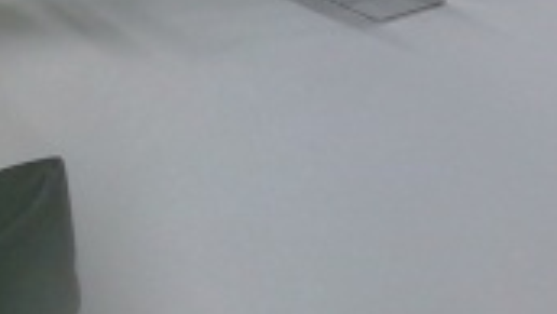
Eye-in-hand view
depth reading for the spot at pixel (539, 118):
31.5 centimeters
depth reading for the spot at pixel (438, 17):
43.1 centimeters
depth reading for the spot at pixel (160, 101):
37.3 centimeters
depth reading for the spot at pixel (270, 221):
27.3 centimeters
